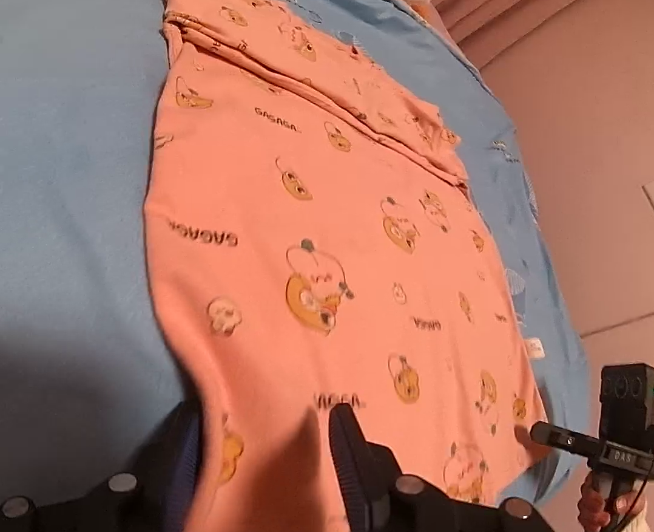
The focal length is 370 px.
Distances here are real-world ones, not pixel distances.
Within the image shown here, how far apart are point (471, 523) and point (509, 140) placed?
86.2cm

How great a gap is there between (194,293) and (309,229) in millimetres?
74

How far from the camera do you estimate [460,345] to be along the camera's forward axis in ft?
0.790

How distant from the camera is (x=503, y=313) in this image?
0.333 m

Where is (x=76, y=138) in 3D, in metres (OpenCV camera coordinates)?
(-0.093, -0.054, 0.114)

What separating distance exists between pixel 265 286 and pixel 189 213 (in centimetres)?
4.1

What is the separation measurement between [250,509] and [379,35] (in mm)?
645

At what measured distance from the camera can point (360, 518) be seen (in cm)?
6.9

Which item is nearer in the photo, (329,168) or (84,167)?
(84,167)

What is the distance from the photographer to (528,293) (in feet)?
1.496

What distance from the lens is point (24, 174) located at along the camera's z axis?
0.308 feet

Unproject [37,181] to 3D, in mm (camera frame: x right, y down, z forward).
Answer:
(-96, -33, 97)

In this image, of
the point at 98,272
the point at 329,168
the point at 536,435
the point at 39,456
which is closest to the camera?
the point at 39,456

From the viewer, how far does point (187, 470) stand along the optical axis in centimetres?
7.9

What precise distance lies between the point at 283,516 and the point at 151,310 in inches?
3.18

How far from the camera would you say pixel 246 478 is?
10.0 cm

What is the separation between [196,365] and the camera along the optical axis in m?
0.107

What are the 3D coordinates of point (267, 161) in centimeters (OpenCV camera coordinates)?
(-2.8, -5.3, 18.2)

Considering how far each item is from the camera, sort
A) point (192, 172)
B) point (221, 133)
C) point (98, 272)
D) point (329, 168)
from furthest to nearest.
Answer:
point (329, 168), point (221, 133), point (192, 172), point (98, 272)

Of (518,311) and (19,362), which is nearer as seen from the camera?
(19,362)

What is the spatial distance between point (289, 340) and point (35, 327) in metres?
0.090

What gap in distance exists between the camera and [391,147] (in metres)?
0.315

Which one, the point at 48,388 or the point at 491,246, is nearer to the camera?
the point at 48,388
